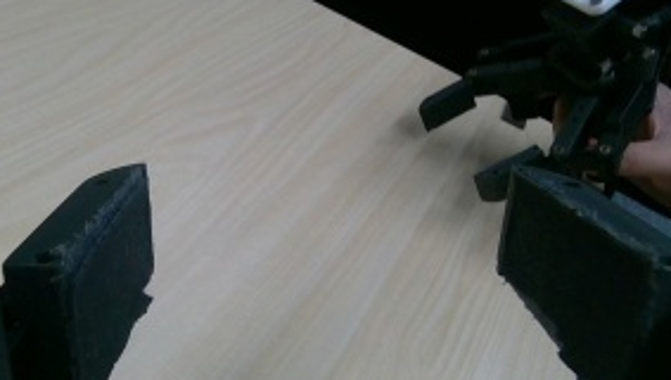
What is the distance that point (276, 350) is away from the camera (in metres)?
0.234

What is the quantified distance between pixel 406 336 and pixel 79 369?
214 mm

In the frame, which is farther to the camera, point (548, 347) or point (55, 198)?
point (548, 347)

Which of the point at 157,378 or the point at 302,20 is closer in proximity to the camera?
the point at 157,378

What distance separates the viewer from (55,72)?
1.049 feet

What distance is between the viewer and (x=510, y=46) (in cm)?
37.3

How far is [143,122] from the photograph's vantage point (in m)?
0.312

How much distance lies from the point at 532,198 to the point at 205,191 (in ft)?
0.732

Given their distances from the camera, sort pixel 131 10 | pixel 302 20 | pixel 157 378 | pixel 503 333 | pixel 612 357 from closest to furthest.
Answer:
pixel 612 357
pixel 157 378
pixel 503 333
pixel 131 10
pixel 302 20

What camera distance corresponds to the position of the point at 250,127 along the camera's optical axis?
342 millimetres

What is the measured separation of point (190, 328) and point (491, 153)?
10.89 inches

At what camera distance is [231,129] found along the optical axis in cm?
33.4

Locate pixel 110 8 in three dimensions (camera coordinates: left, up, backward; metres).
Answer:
(0.183, 0.148, -0.395)

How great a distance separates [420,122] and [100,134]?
0.784ft

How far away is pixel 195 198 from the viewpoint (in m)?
0.282

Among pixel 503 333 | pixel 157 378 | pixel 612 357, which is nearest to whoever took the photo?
pixel 612 357

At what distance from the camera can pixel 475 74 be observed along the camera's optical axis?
36.7 centimetres

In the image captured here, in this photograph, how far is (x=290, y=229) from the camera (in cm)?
28.9

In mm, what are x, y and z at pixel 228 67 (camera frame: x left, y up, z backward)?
(82, 94, -385)

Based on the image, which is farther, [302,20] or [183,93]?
[302,20]

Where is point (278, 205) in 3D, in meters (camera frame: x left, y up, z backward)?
(0.034, -0.009, -0.298)

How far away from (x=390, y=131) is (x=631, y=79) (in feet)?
0.501

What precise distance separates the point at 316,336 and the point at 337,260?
50 millimetres
